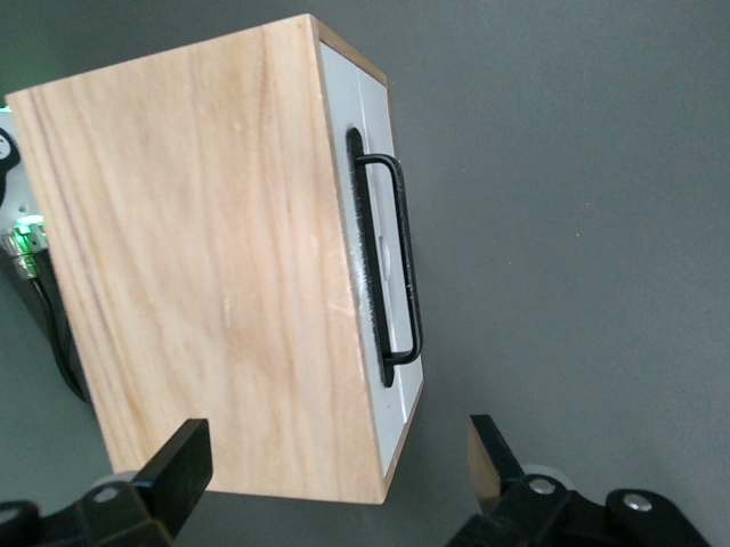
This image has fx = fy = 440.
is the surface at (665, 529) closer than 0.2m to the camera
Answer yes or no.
Yes.
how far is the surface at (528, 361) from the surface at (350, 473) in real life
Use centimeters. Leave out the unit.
25.4
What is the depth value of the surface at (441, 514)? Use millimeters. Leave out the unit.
572
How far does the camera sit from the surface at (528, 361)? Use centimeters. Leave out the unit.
49.6
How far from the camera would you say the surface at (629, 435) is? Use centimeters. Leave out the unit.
48.5
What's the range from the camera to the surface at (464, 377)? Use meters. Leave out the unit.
0.520
